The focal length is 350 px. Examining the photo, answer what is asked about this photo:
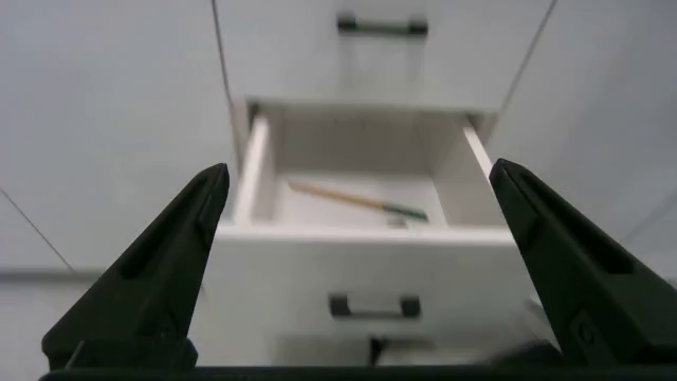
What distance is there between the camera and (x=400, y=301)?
1.294 ft

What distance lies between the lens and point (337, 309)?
1.248 feet

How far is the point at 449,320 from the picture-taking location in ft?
1.469

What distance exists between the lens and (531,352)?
22.26 inches

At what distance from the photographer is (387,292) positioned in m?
0.379

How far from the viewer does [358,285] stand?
1.188ft
